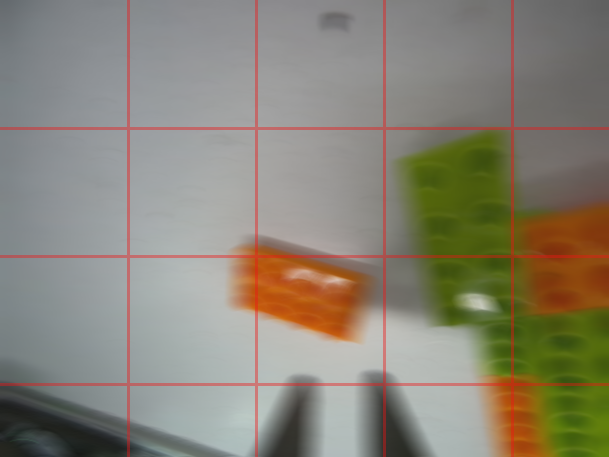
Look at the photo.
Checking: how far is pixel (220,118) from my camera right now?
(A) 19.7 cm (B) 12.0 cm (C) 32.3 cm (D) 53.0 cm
B
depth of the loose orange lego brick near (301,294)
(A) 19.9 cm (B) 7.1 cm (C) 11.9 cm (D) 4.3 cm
C
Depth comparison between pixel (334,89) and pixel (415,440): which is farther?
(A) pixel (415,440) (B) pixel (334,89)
B
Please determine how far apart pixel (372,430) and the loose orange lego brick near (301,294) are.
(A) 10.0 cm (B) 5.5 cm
B
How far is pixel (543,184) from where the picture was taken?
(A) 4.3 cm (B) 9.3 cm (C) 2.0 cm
B
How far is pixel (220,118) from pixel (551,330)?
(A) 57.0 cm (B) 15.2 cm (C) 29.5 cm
B
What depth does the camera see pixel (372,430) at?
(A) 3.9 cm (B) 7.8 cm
B
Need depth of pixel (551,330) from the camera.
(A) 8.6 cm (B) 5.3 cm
A
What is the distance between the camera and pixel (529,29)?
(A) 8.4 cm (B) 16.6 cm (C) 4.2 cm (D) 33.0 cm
A
